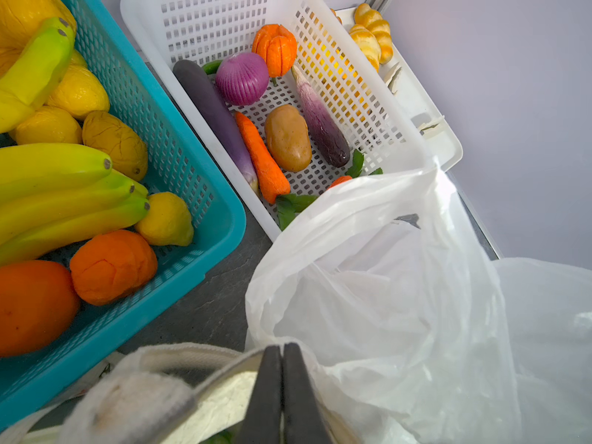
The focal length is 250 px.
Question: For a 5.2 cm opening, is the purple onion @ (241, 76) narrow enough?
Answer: No

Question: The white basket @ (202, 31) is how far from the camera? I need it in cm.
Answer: 33.5

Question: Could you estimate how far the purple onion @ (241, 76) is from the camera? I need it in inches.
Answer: 12.9

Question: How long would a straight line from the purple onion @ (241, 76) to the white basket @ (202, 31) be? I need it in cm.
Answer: 8.1

